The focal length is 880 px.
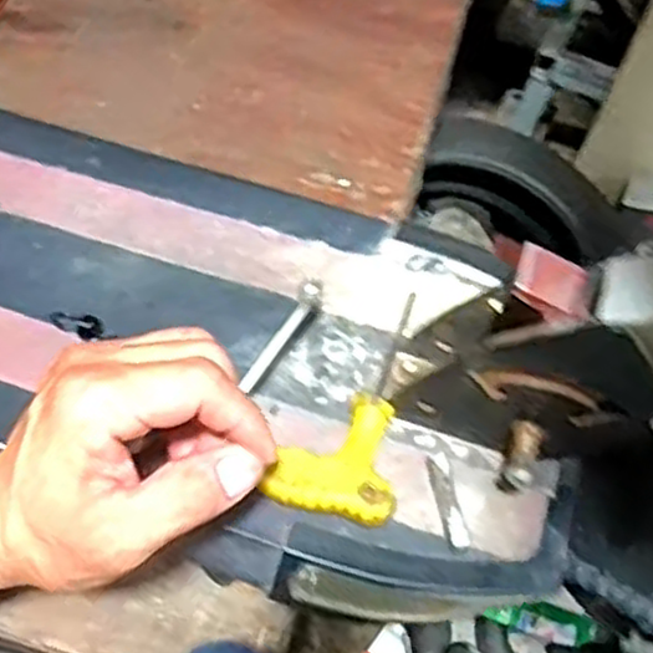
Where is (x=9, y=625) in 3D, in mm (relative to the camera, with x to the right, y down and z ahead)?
(-165, 155, 438)

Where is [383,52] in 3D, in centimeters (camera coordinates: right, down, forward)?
(4.2, -20.8, 68.8)

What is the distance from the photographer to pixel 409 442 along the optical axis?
1.414ft

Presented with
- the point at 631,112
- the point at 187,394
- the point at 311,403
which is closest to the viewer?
the point at 187,394

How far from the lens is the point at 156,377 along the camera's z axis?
1.076 ft

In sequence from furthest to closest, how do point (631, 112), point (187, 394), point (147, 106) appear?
1. point (631, 112)
2. point (147, 106)
3. point (187, 394)

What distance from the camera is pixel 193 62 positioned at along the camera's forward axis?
2.208ft

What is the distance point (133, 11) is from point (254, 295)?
1.161ft

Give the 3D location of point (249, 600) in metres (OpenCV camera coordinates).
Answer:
(-0.041, 0.146, 0.459)

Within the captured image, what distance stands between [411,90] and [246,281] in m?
0.27

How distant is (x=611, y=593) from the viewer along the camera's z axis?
41.0 cm

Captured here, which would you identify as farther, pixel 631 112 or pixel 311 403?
pixel 631 112

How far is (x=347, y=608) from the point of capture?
40.0 centimetres

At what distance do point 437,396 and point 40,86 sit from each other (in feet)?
1.37

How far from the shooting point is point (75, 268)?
46.5 cm

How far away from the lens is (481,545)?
0.40m

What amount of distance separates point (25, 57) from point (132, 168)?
0.706 ft

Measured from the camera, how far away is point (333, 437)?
1.396 feet

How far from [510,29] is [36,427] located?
40.64 inches

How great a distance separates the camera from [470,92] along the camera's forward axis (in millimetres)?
1142

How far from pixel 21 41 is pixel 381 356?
41.5 centimetres
